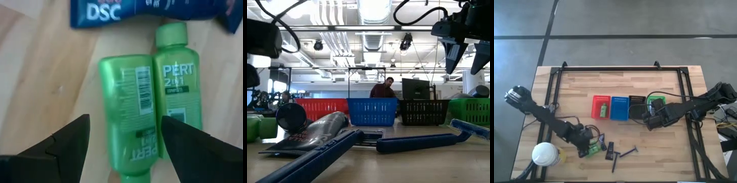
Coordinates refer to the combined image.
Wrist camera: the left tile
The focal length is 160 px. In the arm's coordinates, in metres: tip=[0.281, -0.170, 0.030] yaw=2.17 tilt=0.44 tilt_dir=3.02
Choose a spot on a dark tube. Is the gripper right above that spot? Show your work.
Dark tube: pixel (150, 10)
Spot straight below the gripper: (126, 121)
Error right in the image: about 0.014 m
Error up in the image: about 0.073 m
Image right, in the arm's axes = (cos(yaw), sin(yaw)) = (cos(2.17), sin(2.17)) = (-0.564, 0.826)
Image up, in the arm's axes = (-sin(yaw), cos(yaw)) = (-0.826, -0.564)
Move = error right * image right + error up * image up = 0.014 * (-0.564, 0.826) + 0.073 * (-0.826, -0.564) = (-0.068, -0.030) m
Target = tip + move = (0.281, -0.170) + (-0.068, -0.030) = (0.213, -0.200) m
Distance to move = sqrt((-0.068)^2 + (-0.030)^2) = 0.074 m
Lined up (within 0.02 m)? 0.074 >= 0.02, so no
